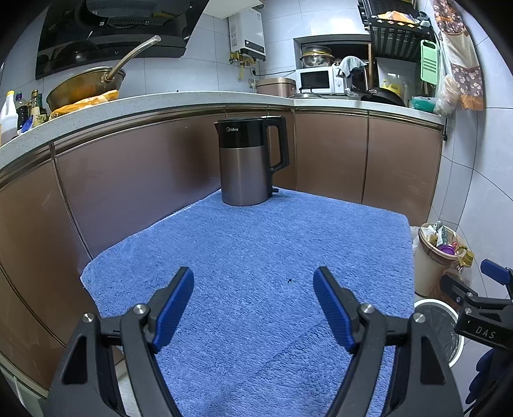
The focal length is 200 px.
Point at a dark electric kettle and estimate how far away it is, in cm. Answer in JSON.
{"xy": [244, 161], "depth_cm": 50.6}
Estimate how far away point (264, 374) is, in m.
0.16
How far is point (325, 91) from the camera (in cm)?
128.6
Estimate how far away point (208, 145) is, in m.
0.61
